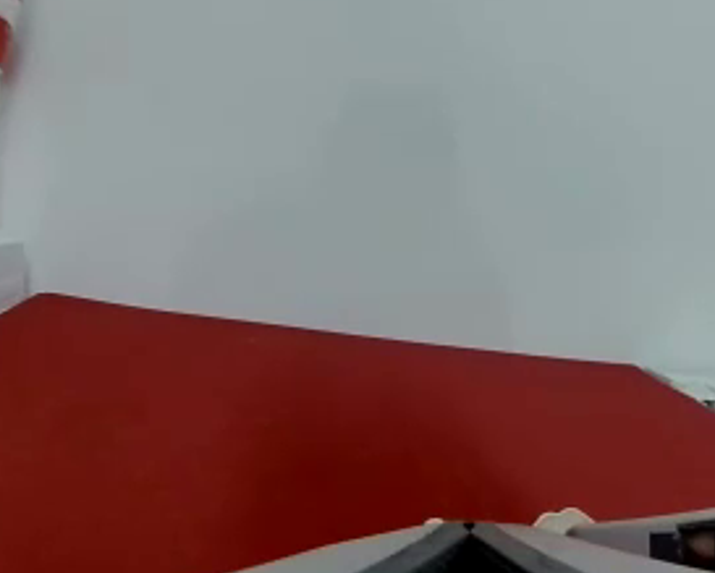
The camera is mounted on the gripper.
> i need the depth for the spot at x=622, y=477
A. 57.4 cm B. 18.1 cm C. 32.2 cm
C
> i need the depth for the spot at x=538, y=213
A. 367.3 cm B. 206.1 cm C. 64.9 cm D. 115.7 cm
C
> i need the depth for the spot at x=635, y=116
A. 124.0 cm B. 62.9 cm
B
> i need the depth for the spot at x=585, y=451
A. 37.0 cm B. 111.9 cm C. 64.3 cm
A
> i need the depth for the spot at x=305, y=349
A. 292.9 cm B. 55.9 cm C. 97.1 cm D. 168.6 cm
B
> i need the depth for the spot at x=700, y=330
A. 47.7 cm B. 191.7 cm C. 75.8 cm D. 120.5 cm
C
